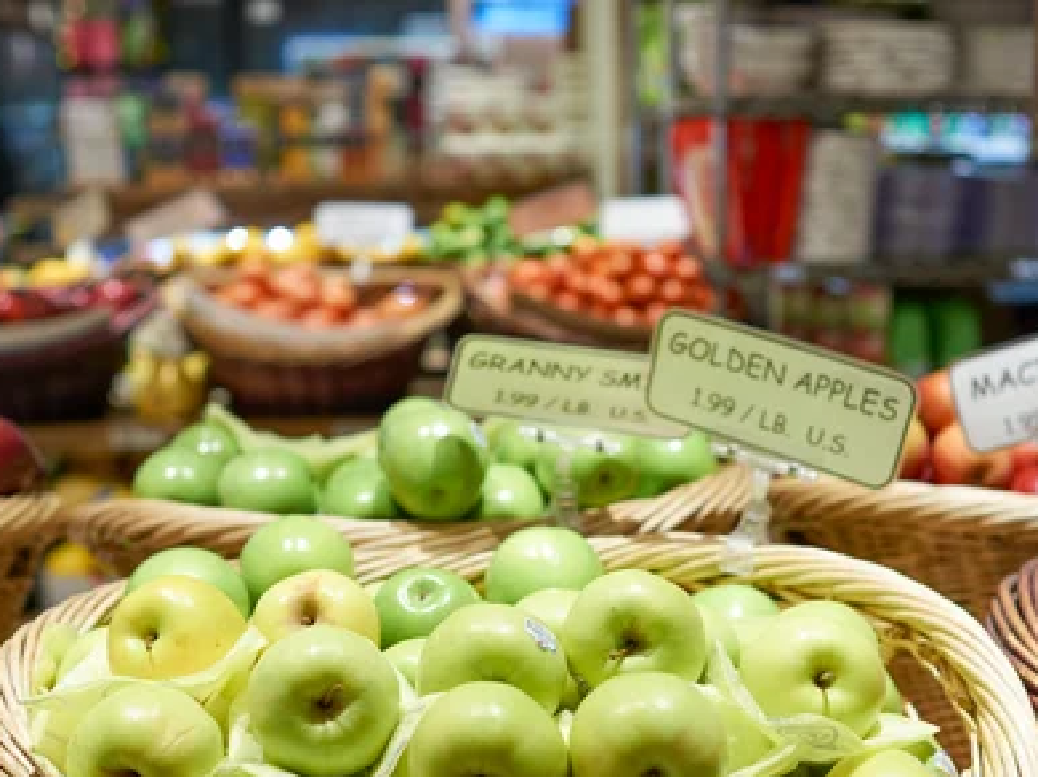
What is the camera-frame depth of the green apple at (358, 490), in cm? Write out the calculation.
Opposite edges: (317, 509), (398, 509)
Physical size parallel to the image plane ≈ 9.6 cm
Size in the image = 398 - 317 = 81 px
Focal length ≈ 1450 px
Distance = focal length * physical size / size in the image = 1450 * 9.6 / 81 = 171.9 cm
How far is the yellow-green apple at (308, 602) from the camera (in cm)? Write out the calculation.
Opposite edges: (251, 616), (378, 616)
Physical size parallel to the image plane ≈ 9.9 cm
Size in the image = 378 - 251 = 127 px
Distance = focal length * physical size / size in the image = 1450 * 9.9 / 127 = 113.0 cm
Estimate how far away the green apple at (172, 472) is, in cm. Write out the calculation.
Opposite edges: (136, 470), (218, 480)
Physical size parallel to the image plane ≈ 9.9 cm
Size in the image = sqrt((218 - 136)^2 + (480 - 470)^2) = 83 px
Distance = focal length * physical size / size in the image = 1450 * 9.9 / 83 = 173.0 cm
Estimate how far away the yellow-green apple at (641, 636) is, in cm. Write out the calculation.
Opposite edges: (558, 633), (705, 632)
Physical size parallel to the image plane ≈ 10.5 cm
Size in the image = sqrt((705 - 558)^2 + (633 - 632)^2) = 147 px
Distance = focal length * physical size / size in the image = 1450 * 10.5 / 147 = 103.6 cm
